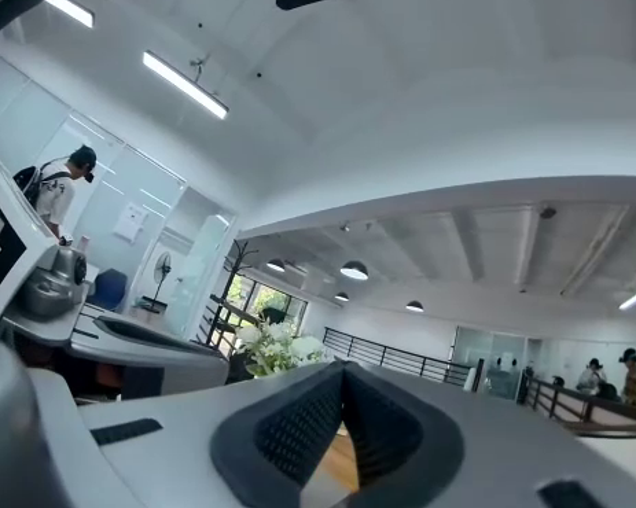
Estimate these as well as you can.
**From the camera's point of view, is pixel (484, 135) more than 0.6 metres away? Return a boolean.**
True

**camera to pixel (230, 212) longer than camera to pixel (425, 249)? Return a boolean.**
False

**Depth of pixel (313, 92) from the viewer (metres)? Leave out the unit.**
2.38

